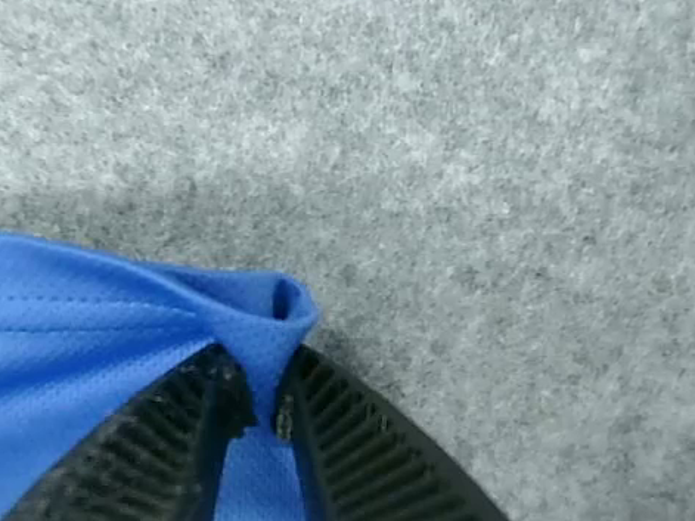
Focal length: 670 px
60 mm — is the point at (104, 213) closer than that to the camera?
no

Say how far the point at (289, 111) is from the point at (104, 213).
44 mm

need distance the point at (433, 217) to the point at (222, 163)
45 mm

Tell me the distance from the camera to the point at (222, 163).
137 mm

Distance of the point at (198, 402) relative to the point at (571, 368)?
81 mm

How much deeper does the point at (377, 90) sit in the image than the point at (198, 402)?
27 mm

